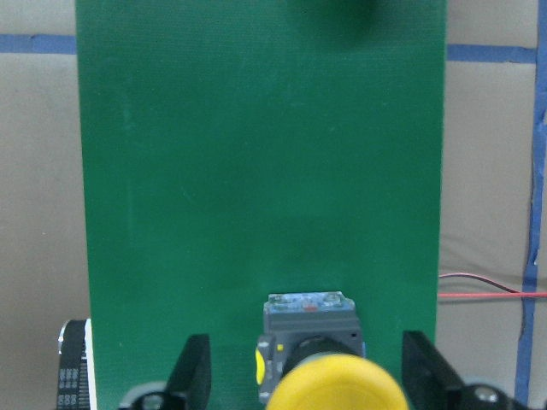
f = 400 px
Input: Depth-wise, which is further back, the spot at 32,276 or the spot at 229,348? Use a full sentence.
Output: Of the spot at 32,276 and the spot at 229,348, the more distant from the viewpoint is the spot at 32,276.
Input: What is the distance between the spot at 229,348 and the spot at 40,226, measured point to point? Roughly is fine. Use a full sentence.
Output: The distance from the spot at 229,348 to the spot at 40,226 is 0.14 m.
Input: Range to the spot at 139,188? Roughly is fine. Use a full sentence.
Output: Relative to the camera, the spot at 139,188 sits at a depth of 0.16 m.
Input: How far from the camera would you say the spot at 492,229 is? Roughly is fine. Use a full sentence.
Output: Seen from the camera, the spot at 492,229 lies at a depth of 0.25 m.
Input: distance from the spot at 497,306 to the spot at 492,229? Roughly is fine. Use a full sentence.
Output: The actual distance between the spot at 497,306 and the spot at 492,229 is close to 0.05 m.
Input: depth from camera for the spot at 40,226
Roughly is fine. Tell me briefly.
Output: The spot at 40,226 sits 0.23 m from the camera.
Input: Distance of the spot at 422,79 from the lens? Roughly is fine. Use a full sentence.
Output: Looking through the camera, the spot at 422,79 is about 0.16 m away.
